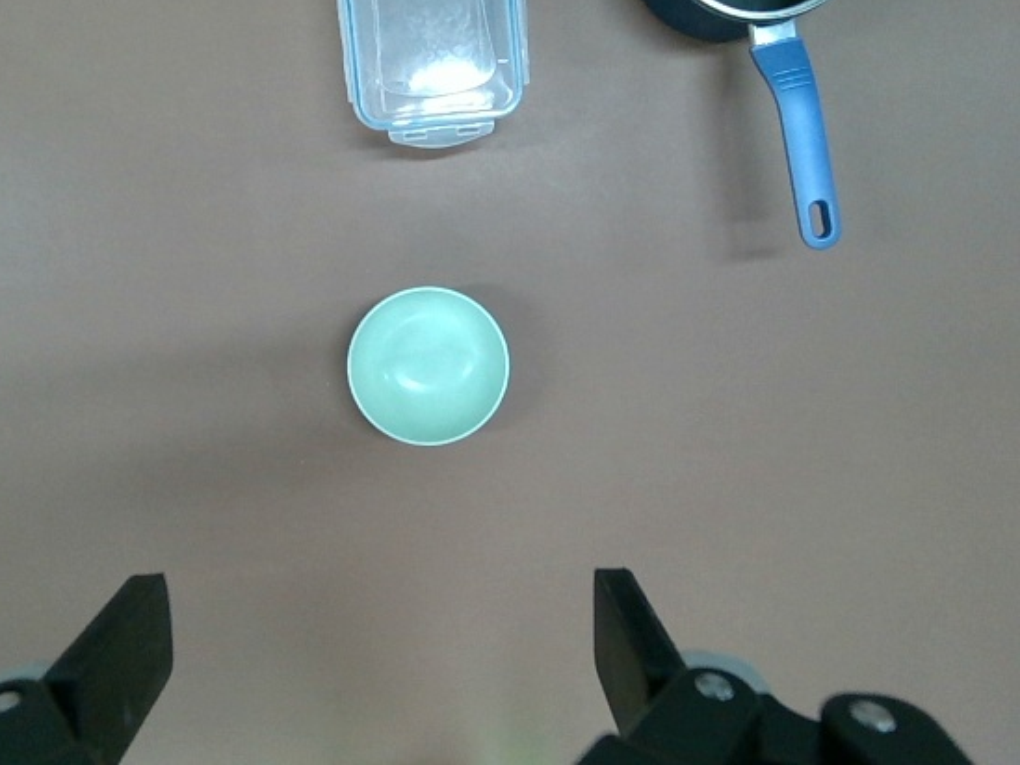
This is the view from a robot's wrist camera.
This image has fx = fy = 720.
1. The green bowl seen at (x=428, y=357) width?
about 13.8 cm
2. which one closer to camera, the blue handle seen at (x=783, y=60) or the green bowl seen at (x=428, y=357)?
the blue handle
